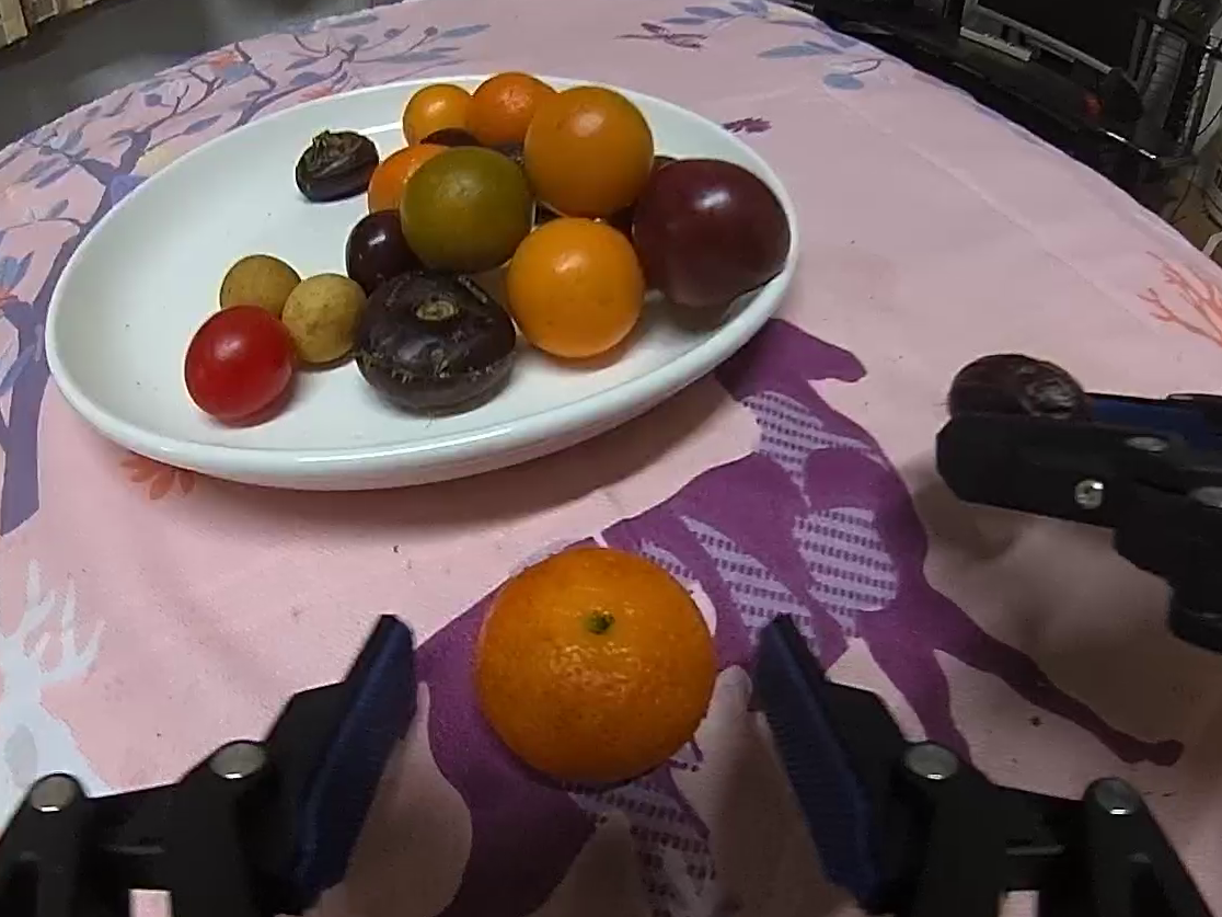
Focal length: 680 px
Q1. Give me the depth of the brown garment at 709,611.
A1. No brown garment in view, so I can't say.

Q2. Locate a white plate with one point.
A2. 153,288

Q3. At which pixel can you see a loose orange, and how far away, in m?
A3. 595,663, 0.107m

